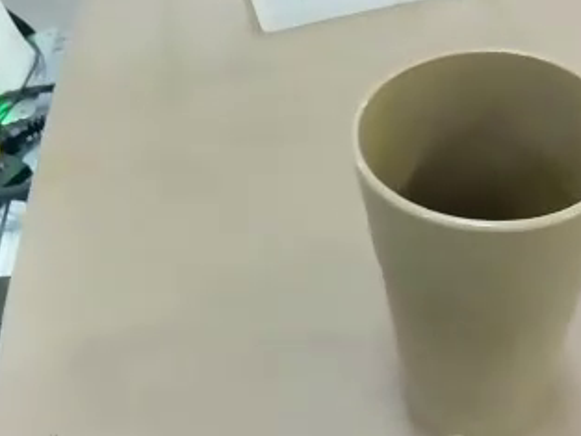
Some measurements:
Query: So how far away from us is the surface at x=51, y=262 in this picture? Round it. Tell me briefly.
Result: That's 42 centimeters.
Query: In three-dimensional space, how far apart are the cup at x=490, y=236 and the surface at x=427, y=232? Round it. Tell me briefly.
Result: About 2 centimeters.
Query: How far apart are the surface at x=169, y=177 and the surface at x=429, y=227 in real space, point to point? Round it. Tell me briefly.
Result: It's about 30 centimeters.
